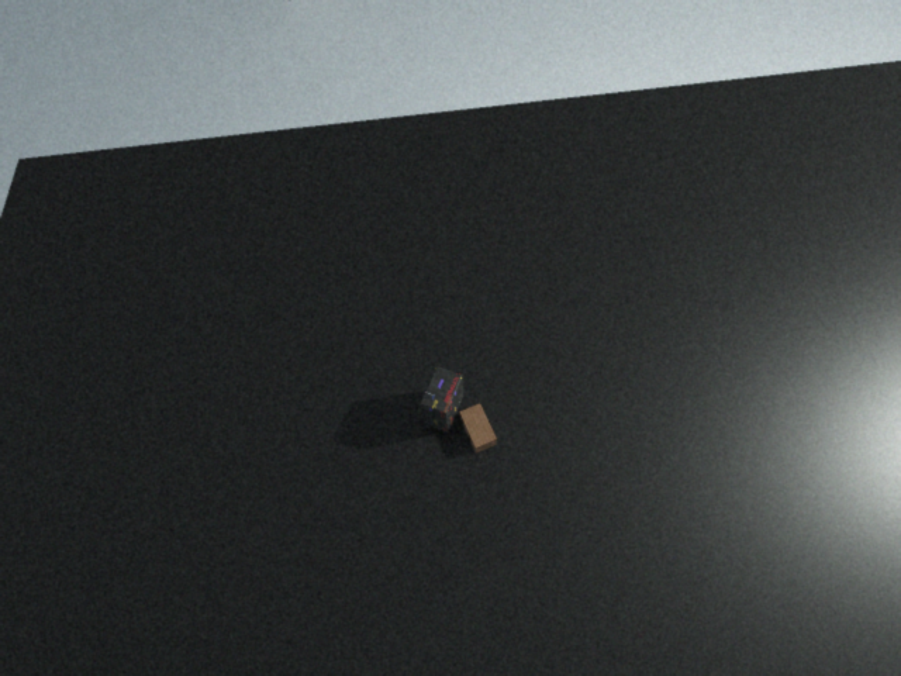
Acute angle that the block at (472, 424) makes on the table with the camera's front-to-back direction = 19°
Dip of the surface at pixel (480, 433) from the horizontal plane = 1°
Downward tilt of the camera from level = 63°
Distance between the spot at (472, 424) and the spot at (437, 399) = 5.6 cm
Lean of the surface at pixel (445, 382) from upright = 90°
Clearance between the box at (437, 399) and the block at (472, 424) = 0.6 cm
